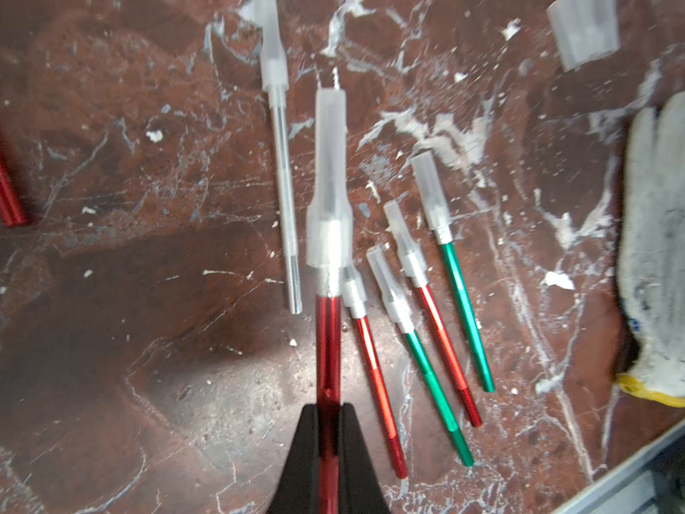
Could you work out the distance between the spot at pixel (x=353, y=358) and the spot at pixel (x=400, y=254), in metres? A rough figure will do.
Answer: 0.06 metres
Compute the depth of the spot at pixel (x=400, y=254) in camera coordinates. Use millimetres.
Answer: 161 millimetres
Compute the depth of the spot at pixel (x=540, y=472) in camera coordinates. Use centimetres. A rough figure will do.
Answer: 21 centimetres
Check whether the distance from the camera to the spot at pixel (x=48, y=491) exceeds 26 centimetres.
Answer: no
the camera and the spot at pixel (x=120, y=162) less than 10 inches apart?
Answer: yes
